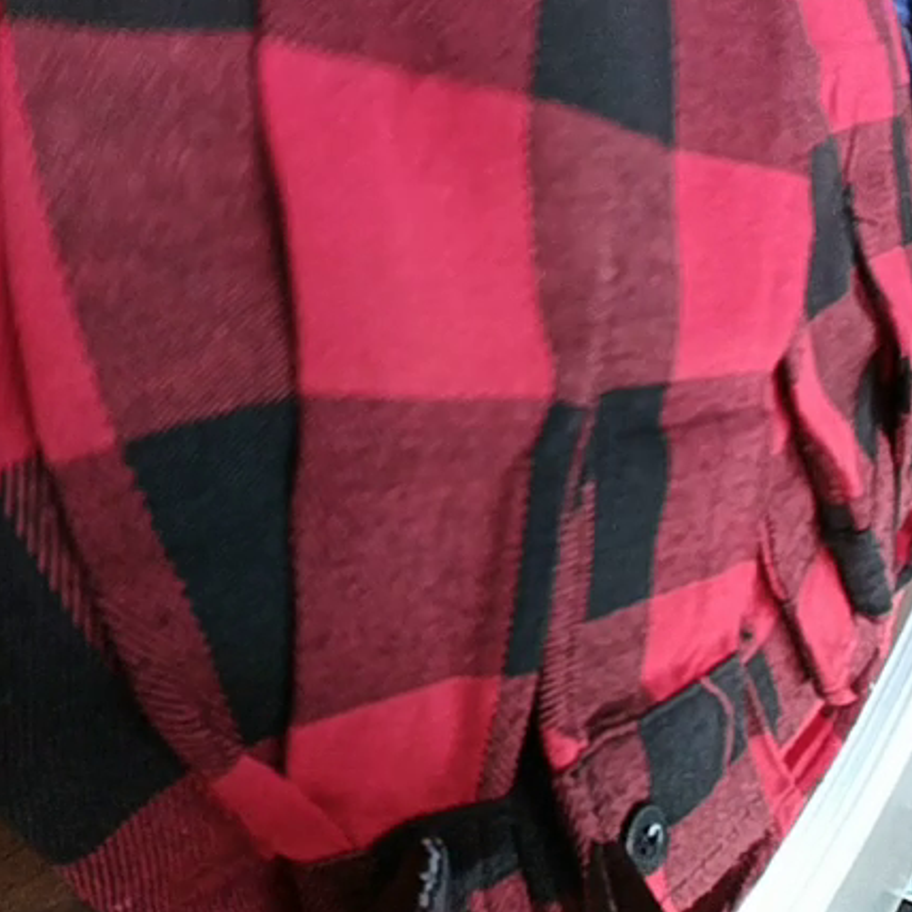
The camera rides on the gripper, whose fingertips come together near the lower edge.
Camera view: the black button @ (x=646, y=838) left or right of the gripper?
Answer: Right, as far as I can tell.
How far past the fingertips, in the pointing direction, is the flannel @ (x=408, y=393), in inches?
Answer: About 0.4 in along the axis.
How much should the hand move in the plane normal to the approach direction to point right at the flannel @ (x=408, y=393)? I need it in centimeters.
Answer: Move the gripper 1.2 cm left and 6.6 cm up.
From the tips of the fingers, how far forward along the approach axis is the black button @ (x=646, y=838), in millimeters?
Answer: Still 14 mm.
